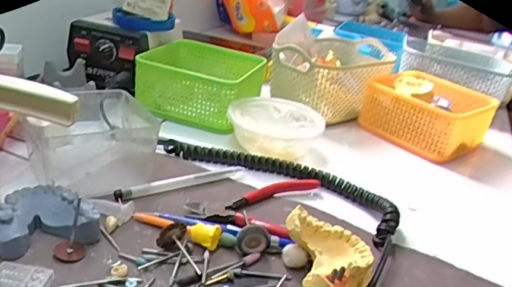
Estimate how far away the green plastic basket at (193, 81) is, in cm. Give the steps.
Edges: (135, 63), (261, 92)
Actual size ≈ 16.3 cm
Apparent size = √((261 - 135)² + (92 - 63)²) = 129 px
Focal length ≈ 470 px
Depth = focal length · actual size / apparent size = 470 · 16.3 / 129 = 59.4 cm
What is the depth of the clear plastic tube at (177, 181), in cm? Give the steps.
Edges: (113, 196), (242, 168)
Actual size ≈ 11.9 cm
Apparent size = √((242 - 113)² + (196 - 168)²) = 132 px
Depth = focal length · actual size / apparent size = 470 · 11.9 / 132 = 42.4 cm
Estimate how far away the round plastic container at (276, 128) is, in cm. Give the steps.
Edges: (227, 112), (324, 130)
Actual size ≈ 11.0 cm
Apparent size = √((324 - 227)² + (130 - 112)²) = 99 px
Depth = focal length · actual size / apparent size = 470 · 11.0 / 99 = 52.2 cm
